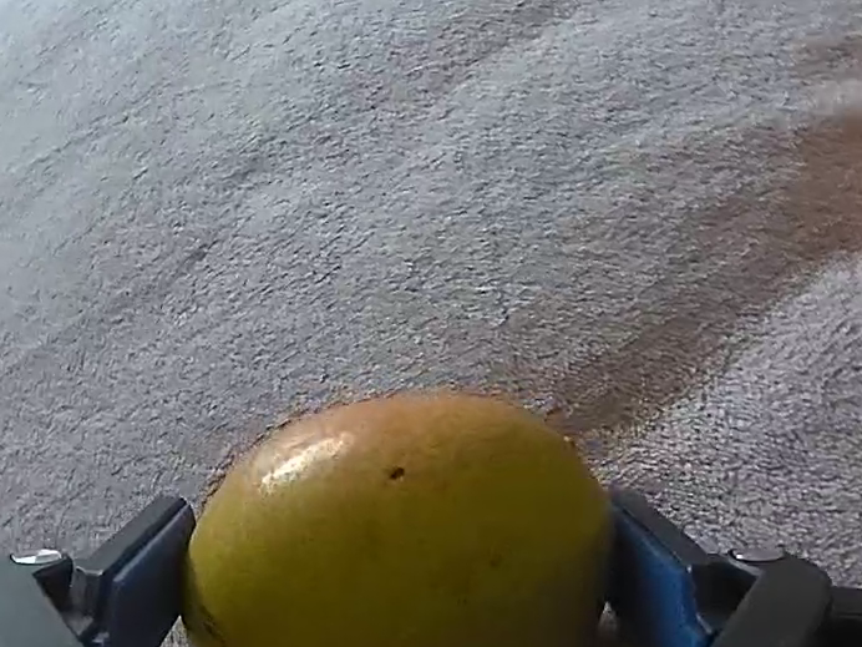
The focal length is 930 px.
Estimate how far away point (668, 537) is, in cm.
11.7
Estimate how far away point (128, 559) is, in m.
0.117
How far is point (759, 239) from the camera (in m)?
0.174
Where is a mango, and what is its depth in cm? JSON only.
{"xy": [400, 572], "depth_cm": 11.3}
